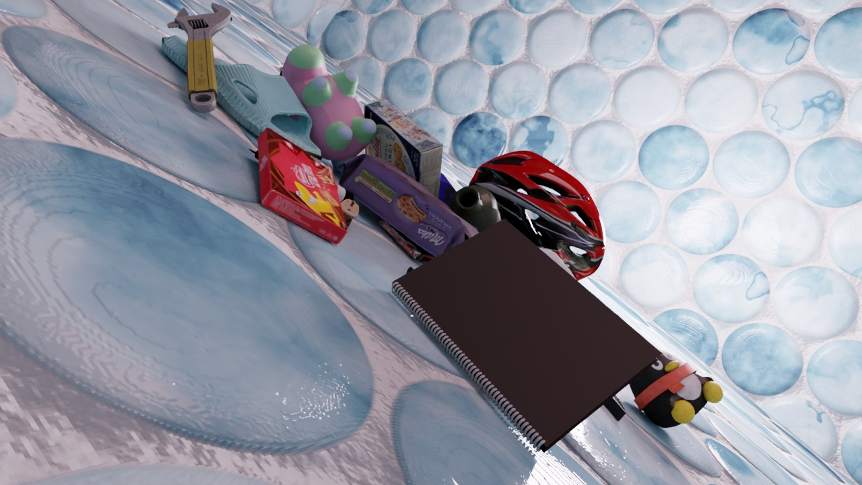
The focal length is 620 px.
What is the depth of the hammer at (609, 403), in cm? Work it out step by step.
Edges: (411, 267), (622, 417)
Real span across the line of sight ≈ 30.9 cm
Apparent span = √((622 - 411)² + (417 - 267)²) = 259 px
Depth = focal length · real span / apparent span = 620 · 30.9 / 259 = 74.0 cm
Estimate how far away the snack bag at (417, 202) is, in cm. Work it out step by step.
Edges: (349, 159), (455, 246)
Real span across the line of sight ≈ 17.6 cm
Apparent span = √((455 - 349)² + (246 - 159)²) = 137 px
Depth = focal length · real span / apparent span = 620 · 17.6 / 137 = 79.6 cm
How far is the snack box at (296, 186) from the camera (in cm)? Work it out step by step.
Edges: (264, 129), (338, 243)
Real span across the line of sight ≈ 13.9 cm
Apparent span = √((338 - 264)² + (243 - 129)²) = 136 px
Depth = focal length · real span / apparent span = 620 · 13.9 / 136 = 63.4 cm
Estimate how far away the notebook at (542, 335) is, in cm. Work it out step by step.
Edges: (453, 246), (602, 405)
Real span across the line of sight ≈ 20.1 cm
Apparent span = √((602 - 453)² + (405 - 246)²) = 218 px
Depth = focal length · real span / apparent span = 620 · 20.1 / 218 = 57.2 cm
